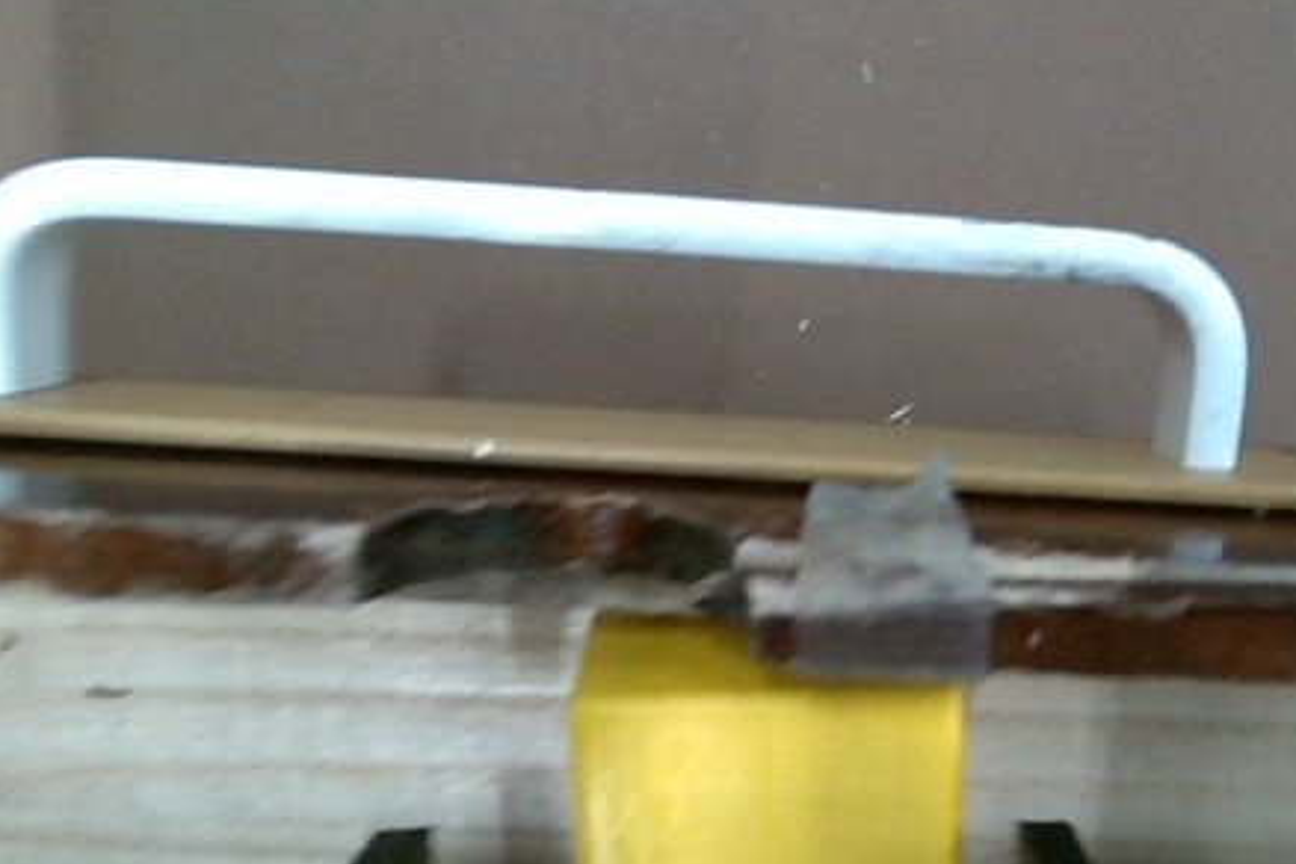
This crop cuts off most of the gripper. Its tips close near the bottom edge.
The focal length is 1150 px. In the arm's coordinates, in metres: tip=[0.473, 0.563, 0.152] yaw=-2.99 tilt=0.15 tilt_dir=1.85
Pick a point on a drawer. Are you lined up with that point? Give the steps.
Drawer: at (205, 735)
Going straight down, the gripper lands at: (727, 859)
Gap right in the picture ≈ -0.085 m
Gap up in the picture ≈ 0.009 m
Picture right, in the arm's axes = (cos(yaw), sin(yaw)) = (cos(-2.99), sin(-2.99)) = (-0.989, -0.151)
Picture up, in the arm's axes = (-sin(yaw), cos(yaw)) = (0.151, -0.989)
Move = gap right × picture right + gap up × picture up = -0.085 × (-0.989, -0.151) + 0.009 × (0.151, -0.989) = (0.085, 0.004) m
New position = tip + move = (0.473, 0.563) + (0.085, 0.004) = (0.558, 0.567) m
Length of the move = √(0.085² + 0.004²) = 0.085 m
Lined up (within 0.02 m)? 0.085 ≥ 0.02, so no
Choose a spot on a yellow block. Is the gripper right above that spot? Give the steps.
Yellow block: at (767, 829)
Going straight down, the gripper lands at: (727, 859)
Gap right in the picture ≈ 0.007 m
Gap up in the picture ≈ 0.023 m
Picture right, in the arm's axes = (cos(yaw), sin(yaw)) = (cos(-2.99), sin(-2.99)) = (-0.989, -0.151)
Picture up, in the arm's axes = (-sin(yaw), cos(yaw)) = (0.151, -0.989)
Move = gap right × picture right + gap up × picture up = 0.007 × (-0.989, -0.151) + 0.023 × (0.151, -0.989) = (-0.003, -0.024) m
New position = tip + move = (0.473, 0.563) + (-0.003, -0.024) = (0.470, 0.539) m
Length of the move = √((-0.003)² + (-0.024)²) = 0.024 m
Lined up (within 0.02 m)? 0.024 ≥ 0.02, so no
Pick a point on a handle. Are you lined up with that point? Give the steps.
Handle: at (590, 217)
Going straight down, the gripper lands at: (727, 859)
Gap right in the picture ≈ -0.013 m
Gap up in the picture ≈ 0.091 m
Picture right, in the arm's axes = (cos(yaw), sin(yaw)) = (cos(-2.99), sin(-2.99)) = (-0.989, -0.151)
Picture up, in the arm's axes = (-sin(yaw), cos(yaw)) = (0.151, -0.989)
Move = gap right × picture right + gap up × picture up = -0.013 × (-0.989, -0.151) + 0.091 × (0.151, -0.989) = (0.027, -0.088) m
New position = tip + move = (0.473, 0.563) + (0.027, -0.088) = (0.500, 0.475) m
Length of the move = √(0.027² + (-0.088)²) = 0.092 m
Lined up (within 0.02 m)? 0.092 ≥ 0.02, so no
